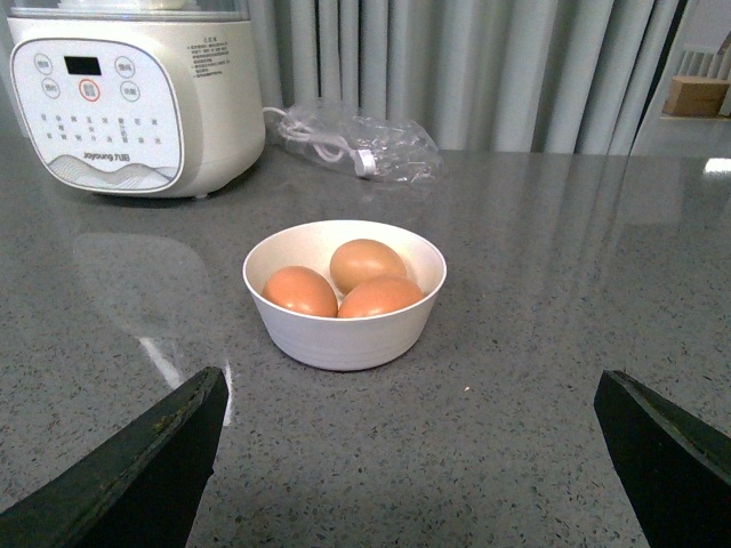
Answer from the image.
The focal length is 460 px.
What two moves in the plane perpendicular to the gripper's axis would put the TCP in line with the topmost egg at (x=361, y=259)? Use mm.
Left by 12 millimetres; down by 64 millimetres.
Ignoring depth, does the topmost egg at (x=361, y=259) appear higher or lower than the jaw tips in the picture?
Higher.
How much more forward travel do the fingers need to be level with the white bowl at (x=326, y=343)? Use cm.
~10.9 centimetres.
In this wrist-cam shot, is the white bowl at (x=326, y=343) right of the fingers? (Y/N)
N.
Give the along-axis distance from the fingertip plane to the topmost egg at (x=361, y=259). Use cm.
~18.0 centimetres.
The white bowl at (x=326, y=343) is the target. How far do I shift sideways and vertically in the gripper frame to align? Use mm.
Left by 29 millimetres; down by 75 millimetres.
